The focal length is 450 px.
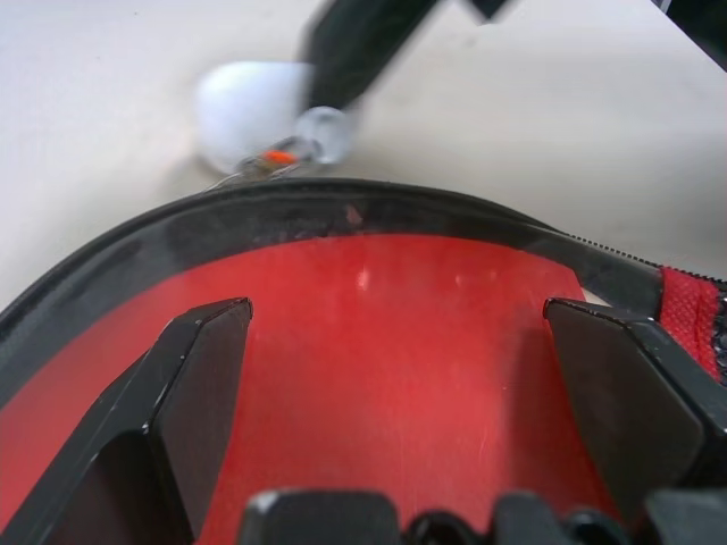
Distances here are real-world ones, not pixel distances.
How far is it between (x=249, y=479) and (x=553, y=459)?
0.200ft

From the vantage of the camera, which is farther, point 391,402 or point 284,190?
point 284,190

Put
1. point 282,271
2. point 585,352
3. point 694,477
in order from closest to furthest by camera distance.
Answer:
point 694,477 < point 585,352 < point 282,271

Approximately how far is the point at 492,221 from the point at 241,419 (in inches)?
3.38

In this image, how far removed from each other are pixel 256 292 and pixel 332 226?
0.097 feet

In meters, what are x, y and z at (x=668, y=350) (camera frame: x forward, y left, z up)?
(0.070, -0.046, -0.013)

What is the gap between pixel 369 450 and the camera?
3.66 inches

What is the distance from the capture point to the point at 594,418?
8.4 cm

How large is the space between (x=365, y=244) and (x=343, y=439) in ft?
0.177

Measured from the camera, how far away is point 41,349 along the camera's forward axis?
109mm

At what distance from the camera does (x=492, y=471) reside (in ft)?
0.294

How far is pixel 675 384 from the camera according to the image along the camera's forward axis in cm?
6.4

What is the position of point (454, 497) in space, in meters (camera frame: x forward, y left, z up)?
(0.087, -0.016, -0.045)

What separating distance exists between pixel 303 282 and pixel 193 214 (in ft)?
0.132

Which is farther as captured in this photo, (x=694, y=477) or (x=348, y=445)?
(x=348, y=445)

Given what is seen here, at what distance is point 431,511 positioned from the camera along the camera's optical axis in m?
0.060

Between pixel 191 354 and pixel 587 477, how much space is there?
7.8 centimetres

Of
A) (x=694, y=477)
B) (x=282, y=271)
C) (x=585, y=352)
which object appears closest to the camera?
(x=694, y=477)

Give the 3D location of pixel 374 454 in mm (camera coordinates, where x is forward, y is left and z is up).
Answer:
(92, -1, -38)

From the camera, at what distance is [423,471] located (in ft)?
0.296

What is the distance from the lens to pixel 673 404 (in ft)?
0.210

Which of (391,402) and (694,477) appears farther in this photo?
(391,402)

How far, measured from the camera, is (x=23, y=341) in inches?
4.22
